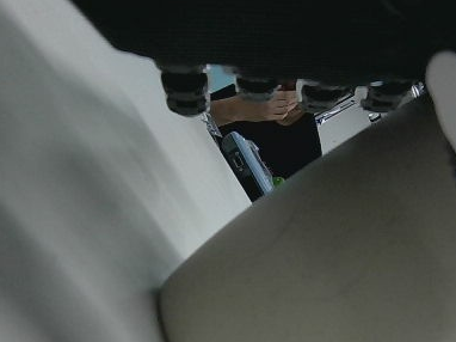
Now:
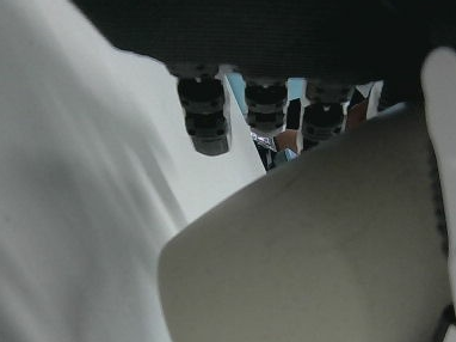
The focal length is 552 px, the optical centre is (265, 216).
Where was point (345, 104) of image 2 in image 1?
hidden
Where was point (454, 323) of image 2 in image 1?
on the gripper
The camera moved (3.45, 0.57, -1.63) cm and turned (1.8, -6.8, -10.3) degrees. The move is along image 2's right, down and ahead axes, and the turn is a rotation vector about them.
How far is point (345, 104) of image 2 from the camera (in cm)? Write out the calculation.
Match in image 1: hidden, so can't triangulate
Estimated depth ≈ 17.6 cm
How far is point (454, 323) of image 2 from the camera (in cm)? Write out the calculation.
Match in image 1: it moves with the camera, so can't triangulate
Estimated depth ≈ 9.3 cm
